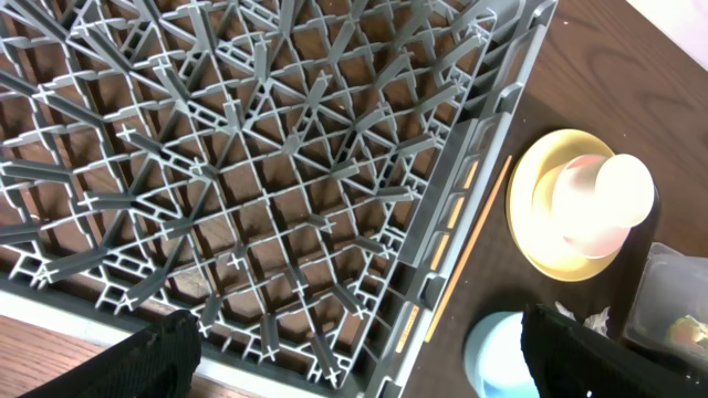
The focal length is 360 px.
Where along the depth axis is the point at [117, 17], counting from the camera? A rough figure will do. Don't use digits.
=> Thirty-three centimetres.
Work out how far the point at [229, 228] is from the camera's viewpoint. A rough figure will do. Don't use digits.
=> Thirty-four centimetres.
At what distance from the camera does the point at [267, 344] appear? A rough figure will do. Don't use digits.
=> Thirty-two centimetres.
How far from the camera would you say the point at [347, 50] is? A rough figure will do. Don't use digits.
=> Thirty-eight centimetres.
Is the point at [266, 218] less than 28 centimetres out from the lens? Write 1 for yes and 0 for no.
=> 0
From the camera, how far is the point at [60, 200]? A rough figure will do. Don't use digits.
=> Thirty-one centimetres.
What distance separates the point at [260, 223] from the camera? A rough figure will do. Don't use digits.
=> Thirty-five centimetres.
